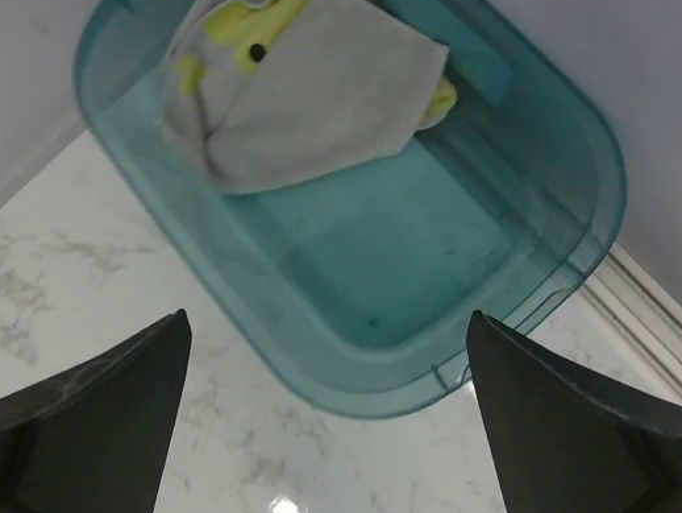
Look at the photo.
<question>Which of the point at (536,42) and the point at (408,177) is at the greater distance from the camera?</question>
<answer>The point at (408,177).</answer>
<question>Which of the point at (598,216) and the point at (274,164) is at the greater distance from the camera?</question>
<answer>The point at (274,164).</answer>
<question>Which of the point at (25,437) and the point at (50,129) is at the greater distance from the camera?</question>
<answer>The point at (50,129).</answer>
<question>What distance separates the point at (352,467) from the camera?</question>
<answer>~38.0 centimeters.</answer>
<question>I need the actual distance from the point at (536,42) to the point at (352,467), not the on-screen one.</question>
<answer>~31.5 centimeters.</answer>
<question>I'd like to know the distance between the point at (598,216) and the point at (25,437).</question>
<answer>~30.5 centimeters.</answer>
